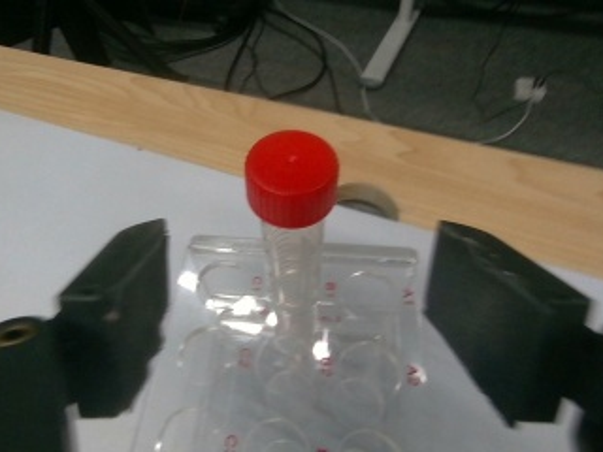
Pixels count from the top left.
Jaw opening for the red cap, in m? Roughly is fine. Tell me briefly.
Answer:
I'd say 0.02 m.
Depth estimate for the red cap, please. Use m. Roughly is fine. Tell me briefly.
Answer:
I'd estimate 0.09 m.
